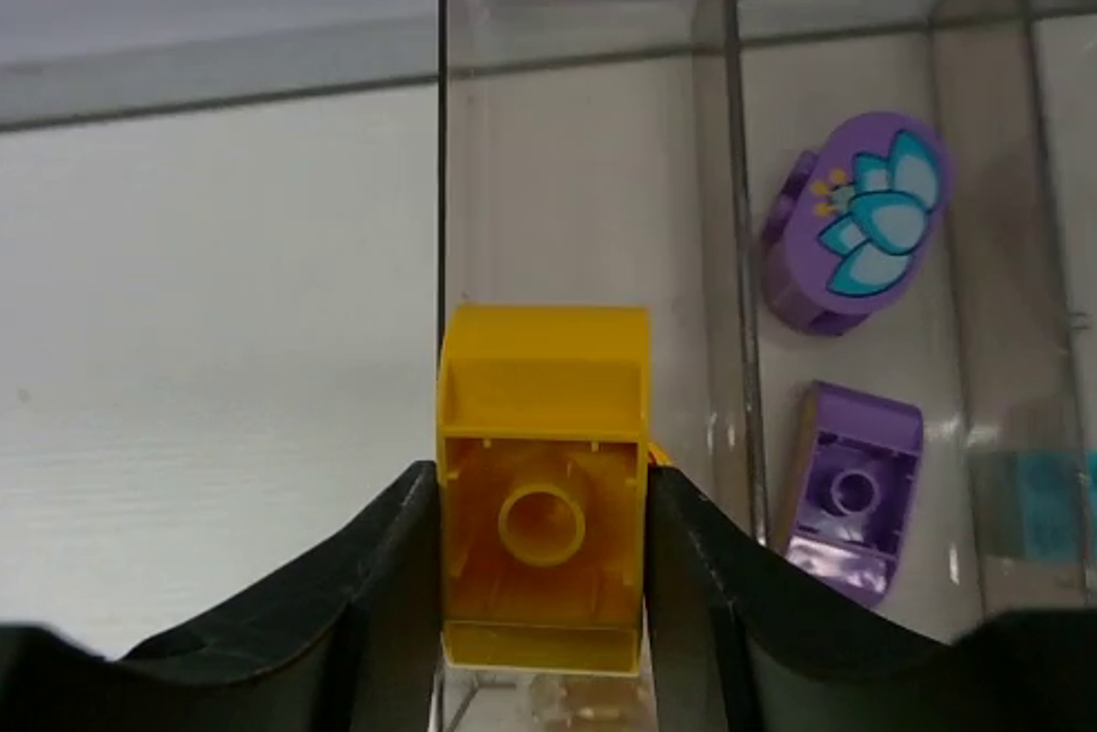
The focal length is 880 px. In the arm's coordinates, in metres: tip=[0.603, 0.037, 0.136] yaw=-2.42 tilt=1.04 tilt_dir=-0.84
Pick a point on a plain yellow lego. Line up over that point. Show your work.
Plain yellow lego: pixel (541, 397)
Going straight down, the gripper lands at: (542, 481)
Offset right in the image: about 0.001 m
Offset up in the image: about 0.011 m
Image right, in the arm's axes = (cos(yaw), sin(yaw)) = (cos(-2.42), sin(-2.42)) = (-0.751, -0.661)
Image up, in the arm's axes = (-sin(yaw), cos(yaw)) = (0.661, -0.751)
Move = offset right * image right + offset up * image up = 0.001 * (-0.751, -0.661) + 0.011 * (0.661, -0.751) = (0.007, -0.009) m
Target = tip + move = (0.603, 0.037) + (0.007, -0.009) = (0.610, 0.028) m
Distance to move = sqrt(0.007^2 + (-0.009)^2) = 0.011 m
Lined up before the move (within 0.02 m)? 0.011 < 0.02, so yes
